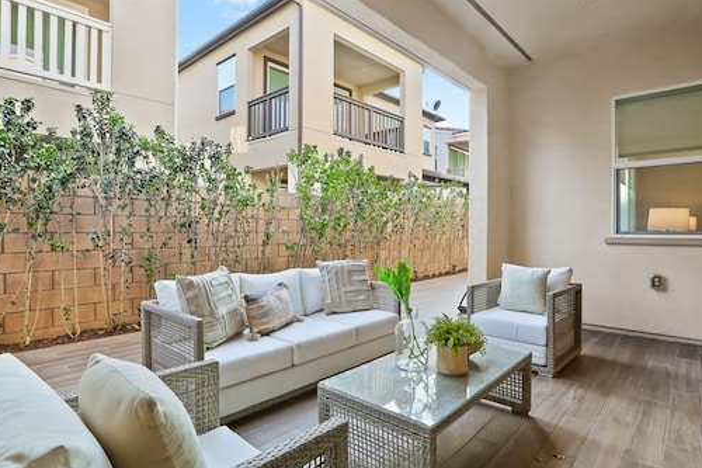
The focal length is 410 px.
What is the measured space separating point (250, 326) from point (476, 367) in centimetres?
145

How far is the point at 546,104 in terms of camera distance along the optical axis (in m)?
5.15

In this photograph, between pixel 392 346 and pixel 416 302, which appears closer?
pixel 392 346

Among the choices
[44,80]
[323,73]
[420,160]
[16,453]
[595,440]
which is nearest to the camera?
[16,453]

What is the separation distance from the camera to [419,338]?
8.04 feet

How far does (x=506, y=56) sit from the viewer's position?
16.7 ft

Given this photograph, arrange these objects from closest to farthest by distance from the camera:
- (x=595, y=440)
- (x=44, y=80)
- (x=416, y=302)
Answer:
(x=595, y=440)
(x=44, y=80)
(x=416, y=302)

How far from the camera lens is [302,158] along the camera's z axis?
16.4 ft

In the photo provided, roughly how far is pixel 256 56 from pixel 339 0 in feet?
18.5

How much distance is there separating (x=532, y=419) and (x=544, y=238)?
3.03 m

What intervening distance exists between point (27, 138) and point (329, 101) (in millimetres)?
5254

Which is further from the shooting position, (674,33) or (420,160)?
(420,160)

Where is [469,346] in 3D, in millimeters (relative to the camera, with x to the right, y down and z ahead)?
(653, 622, 2339)

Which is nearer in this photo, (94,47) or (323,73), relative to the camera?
(94,47)

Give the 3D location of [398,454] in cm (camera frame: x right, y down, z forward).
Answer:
(22, 103, 195)

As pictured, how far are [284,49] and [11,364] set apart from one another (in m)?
8.19

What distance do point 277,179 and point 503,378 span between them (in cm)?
330

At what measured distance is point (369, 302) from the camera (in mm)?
3631

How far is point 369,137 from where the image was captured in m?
8.88

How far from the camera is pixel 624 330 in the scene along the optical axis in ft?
15.3

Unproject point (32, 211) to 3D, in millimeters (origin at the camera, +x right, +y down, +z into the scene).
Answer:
(-2543, -179, 3161)

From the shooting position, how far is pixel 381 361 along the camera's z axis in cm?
251

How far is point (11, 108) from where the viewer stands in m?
3.02
